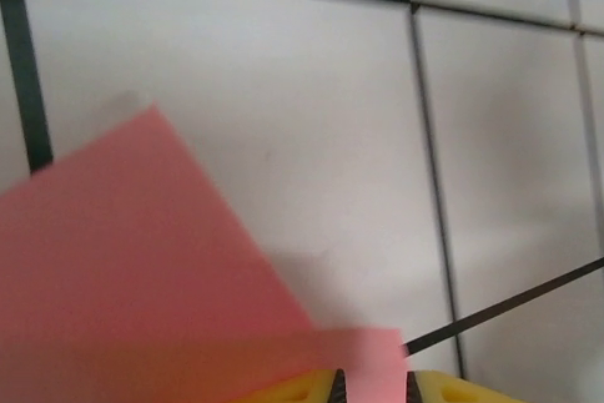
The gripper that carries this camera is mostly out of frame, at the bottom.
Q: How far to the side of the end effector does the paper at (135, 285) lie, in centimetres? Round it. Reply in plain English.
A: Laterally, the paper at (135, 285) lies away from the gripper tips by 5 cm left.
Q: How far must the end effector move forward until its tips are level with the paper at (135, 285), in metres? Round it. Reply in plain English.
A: The axial distance from the jaws to the paper at (135, 285) is 0.01 m.
